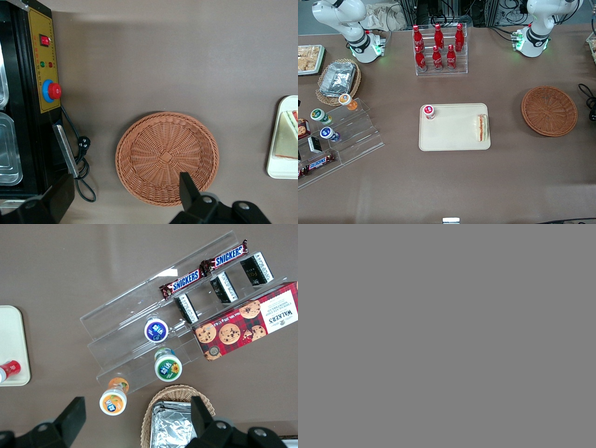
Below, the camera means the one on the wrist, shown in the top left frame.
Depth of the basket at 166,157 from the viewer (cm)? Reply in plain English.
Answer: From where the picture was taken, the basket at 166,157 is about 55.2 cm away.
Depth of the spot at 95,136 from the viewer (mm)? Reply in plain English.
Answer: In camera coordinates, the spot at 95,136 has a depth of 550 mm.
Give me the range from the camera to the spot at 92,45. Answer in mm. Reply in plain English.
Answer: The z-distance from the camera to the spot at 92,45 is 493 mm.
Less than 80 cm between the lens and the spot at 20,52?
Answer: yes
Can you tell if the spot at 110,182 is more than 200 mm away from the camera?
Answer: yes
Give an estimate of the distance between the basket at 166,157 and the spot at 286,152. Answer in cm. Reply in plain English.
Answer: The straight-line distance between the basket at 166,157 and the spot at 286,152 is 36.6 cm.
